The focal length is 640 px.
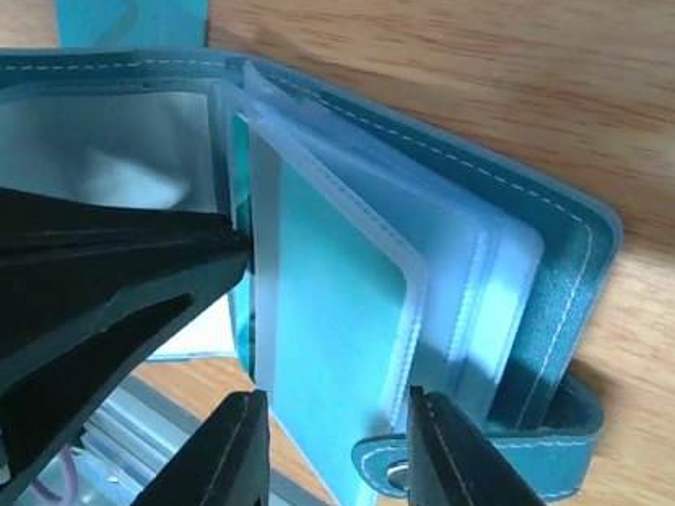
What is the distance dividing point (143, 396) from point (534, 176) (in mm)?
252

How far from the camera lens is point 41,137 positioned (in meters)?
0.14

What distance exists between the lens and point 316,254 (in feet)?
0.40

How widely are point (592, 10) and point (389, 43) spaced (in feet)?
0.11

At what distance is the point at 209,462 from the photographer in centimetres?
7.2

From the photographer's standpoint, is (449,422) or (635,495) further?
(635,495)

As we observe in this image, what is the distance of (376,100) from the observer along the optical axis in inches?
4.51

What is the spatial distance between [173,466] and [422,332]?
52 millimetres

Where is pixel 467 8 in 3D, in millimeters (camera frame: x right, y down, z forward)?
(20, -37, 94)

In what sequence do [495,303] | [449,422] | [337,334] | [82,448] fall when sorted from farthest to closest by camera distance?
[82,448]
[337,334]
[495,303]
[449,422]

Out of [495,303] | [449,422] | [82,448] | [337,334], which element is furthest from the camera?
[82,448]

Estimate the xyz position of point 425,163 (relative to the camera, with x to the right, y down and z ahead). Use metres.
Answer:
(0.015, -0.015, 0.108)

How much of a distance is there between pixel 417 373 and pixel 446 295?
1.9 centimetres

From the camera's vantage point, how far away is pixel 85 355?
0.451 ft

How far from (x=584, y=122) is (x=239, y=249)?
7.9 cm

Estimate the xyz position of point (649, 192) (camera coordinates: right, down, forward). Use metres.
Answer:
(0.046, -0.009, 0.093)

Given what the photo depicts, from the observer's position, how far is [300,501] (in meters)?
0.25

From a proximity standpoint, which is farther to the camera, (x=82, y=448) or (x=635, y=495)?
(x=82, y=448)

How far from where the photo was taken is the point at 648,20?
8.0 cm

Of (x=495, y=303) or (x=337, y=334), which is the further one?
(x=337, y=334)

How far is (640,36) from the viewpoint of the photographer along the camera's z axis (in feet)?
0.27

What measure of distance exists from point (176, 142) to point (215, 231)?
0.072 ft

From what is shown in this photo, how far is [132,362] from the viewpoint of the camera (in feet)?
0.46
